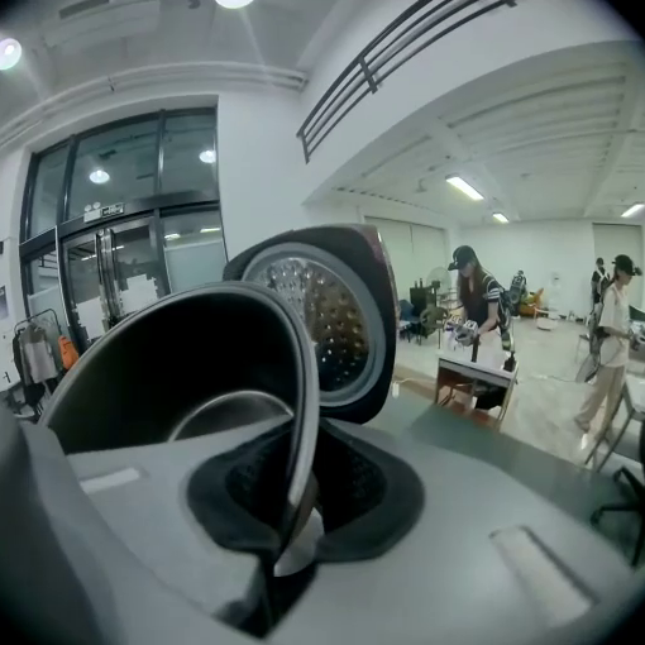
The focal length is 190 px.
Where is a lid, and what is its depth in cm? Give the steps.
Location: (333, 318)
Opposite edges: (284, 232), (390, 375)
Apparent span = sqrt((390 - 284)^2 + (375 - 232)^2) = 178 px
Actual span: about 18.8 cm
Distance = focal length * actual span / apparent span = 190 * 18.8 / 178 = 20.1 cm
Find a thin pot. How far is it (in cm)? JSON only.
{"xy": [178, 381], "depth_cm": 15.7}
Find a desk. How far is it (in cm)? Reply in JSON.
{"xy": [472, 374], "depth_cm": 111.8}
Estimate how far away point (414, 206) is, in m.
3.773
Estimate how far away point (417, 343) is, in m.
3.422
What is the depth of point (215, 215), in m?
2.432
